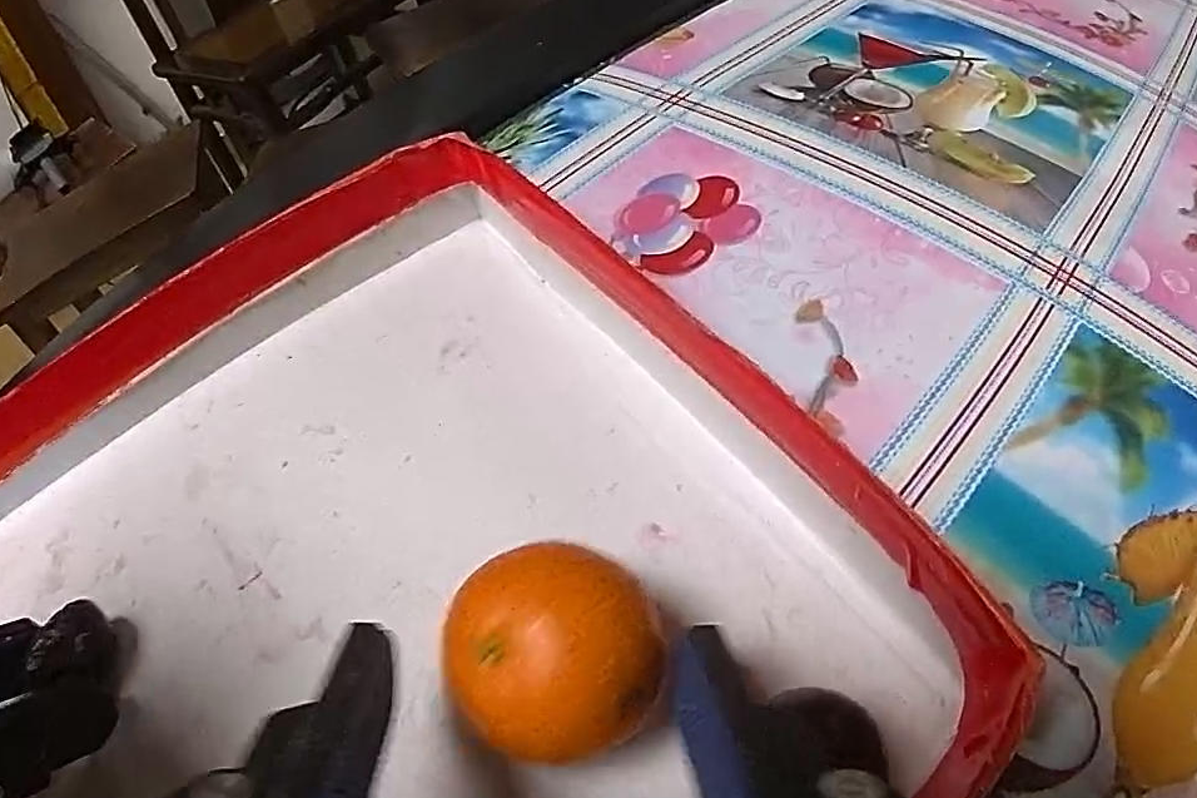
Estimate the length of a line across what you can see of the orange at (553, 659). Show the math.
Real size ≈ 3.6 cm
Endpoints: (553, 541), (553, 766)
Size in the image = 766 − 541 = 225 px
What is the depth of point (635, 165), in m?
0.233
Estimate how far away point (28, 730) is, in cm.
12.1
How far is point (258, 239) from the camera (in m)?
0.203
